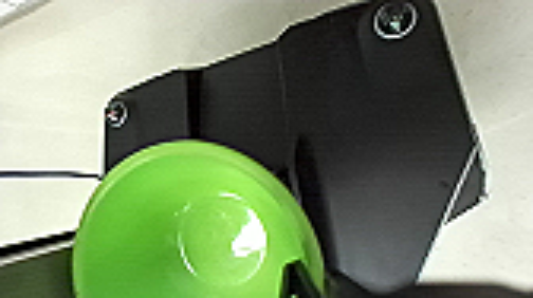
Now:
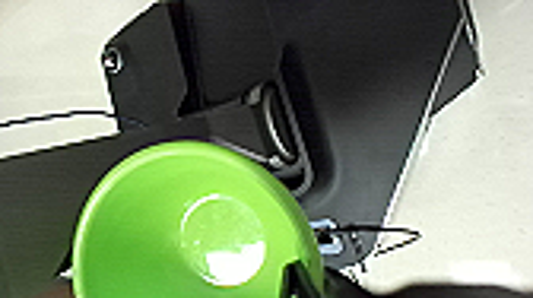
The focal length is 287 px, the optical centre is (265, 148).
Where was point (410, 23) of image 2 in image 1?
[426, 143]
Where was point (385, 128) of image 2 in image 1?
[394, 242]
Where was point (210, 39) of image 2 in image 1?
[222, 113]
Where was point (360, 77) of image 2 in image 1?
[372, 184]
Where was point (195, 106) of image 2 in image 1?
hidden
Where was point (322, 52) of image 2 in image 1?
[336, 151]
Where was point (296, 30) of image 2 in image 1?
[313, 125]
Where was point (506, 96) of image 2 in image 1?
[497, 217]
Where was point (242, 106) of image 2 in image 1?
hidden
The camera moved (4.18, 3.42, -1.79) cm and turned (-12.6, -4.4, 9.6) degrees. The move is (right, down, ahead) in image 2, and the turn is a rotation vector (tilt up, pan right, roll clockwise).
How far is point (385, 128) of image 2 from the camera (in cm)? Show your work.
Same point in image 1: (394, 242)
Lens distortion: small
With the camera's turn undone = (394, 242) rotated by (12.6, 4.4, -9.6) degrees = (425, 154)
Parallax in x = 425 - 385 = 40 px
Pixels from centre = 425 - 265 = 160 px
Depth = (focal length * move right - pixels from centre * move ahead) / parallax = (287 * 4.18 - 160 * (-1.79)) / 40 = (1199.66 - (-286.4)) / 40 = 1486.06 / 40 = 37.2 cm
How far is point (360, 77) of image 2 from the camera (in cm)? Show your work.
Same point in image 1: (372, 184)
Lens distortion: small
With the camera's turn undone = (372, 184) rotated by (12.6, 4.4, -9.6) degrees = (398, 100)
Parallax in x = 398 - 360 = 38 px
Pixels from centre = 398 - 265 = 133 px
Depth = (focal length * move right - pixels from centre * move ahead) / parallax = (287 * 4.18 - 133 * (-1.79)) / 38 = (1199.66 - (-238.07)) / 38 = 1437.73 / 38 = 37.8 cm
